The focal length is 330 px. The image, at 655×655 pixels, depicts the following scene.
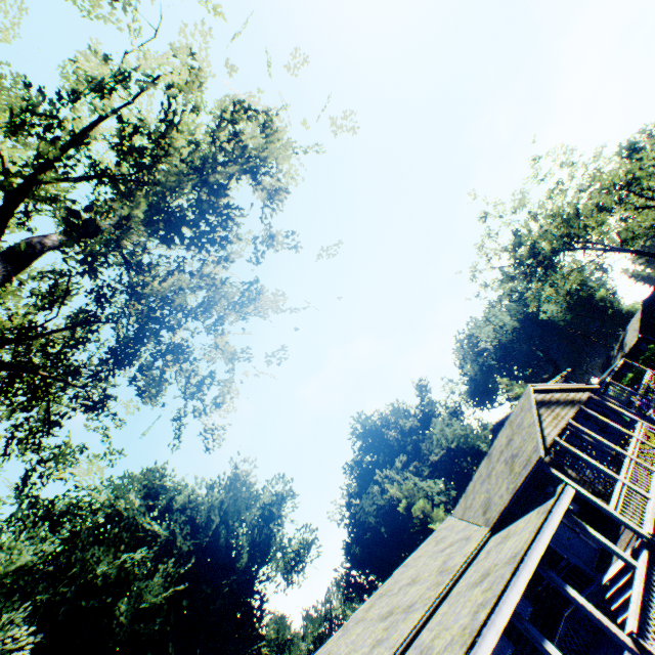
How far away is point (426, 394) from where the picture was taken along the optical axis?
5819 centimetres

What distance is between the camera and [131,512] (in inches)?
1235

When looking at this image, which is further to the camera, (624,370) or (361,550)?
(624,370)

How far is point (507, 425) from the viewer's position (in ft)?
58.4

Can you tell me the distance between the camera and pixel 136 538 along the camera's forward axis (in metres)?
31.0

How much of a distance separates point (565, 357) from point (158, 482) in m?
87.9

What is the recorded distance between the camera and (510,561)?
908 cm

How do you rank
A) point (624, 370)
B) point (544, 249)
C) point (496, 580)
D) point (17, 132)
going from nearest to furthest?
point (17, 132) → point (496, 580) → point (544, 249) → point (624, 370)

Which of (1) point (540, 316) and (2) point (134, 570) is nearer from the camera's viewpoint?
(2) point (134, 570)

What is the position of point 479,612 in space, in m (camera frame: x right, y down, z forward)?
(3.57, 6.69, 7.69)

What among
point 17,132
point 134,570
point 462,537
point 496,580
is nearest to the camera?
point 17,132

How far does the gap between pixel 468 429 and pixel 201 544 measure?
3576 cm

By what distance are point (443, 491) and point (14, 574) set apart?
46.2 metres

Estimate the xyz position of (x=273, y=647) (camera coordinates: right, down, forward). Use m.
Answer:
(-5.92, 35.22, 36.06)

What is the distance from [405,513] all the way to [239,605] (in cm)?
2161

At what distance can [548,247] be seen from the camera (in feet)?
123

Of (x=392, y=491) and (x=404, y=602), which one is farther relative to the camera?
(x=392, y=491)

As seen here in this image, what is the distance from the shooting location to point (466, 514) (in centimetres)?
1814

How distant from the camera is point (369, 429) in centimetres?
5562

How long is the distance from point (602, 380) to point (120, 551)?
4596 cm

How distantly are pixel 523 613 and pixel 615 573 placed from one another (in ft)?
40.0

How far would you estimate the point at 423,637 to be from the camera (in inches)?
373

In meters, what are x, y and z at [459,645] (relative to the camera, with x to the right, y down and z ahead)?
(2.83, 6.83, 7.04)
